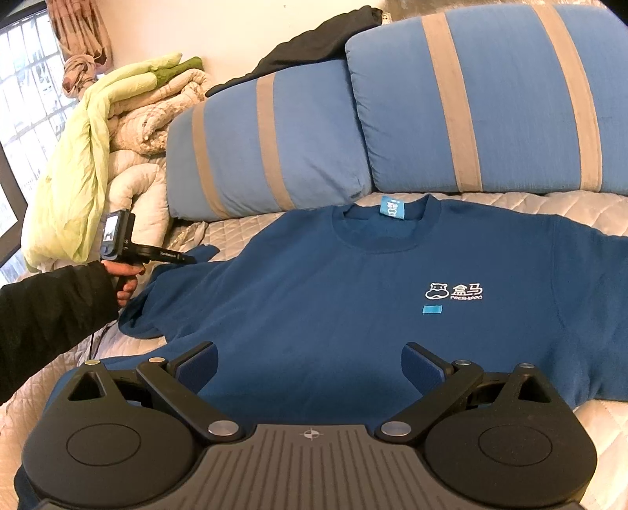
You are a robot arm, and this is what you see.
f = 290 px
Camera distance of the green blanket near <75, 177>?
50.6 cm
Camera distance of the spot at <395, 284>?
33.3 cm
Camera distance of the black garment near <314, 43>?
48.3 cm
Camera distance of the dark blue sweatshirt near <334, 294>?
35.3 cm
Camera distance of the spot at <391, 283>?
33.7 cm
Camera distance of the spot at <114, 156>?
66.4 cm
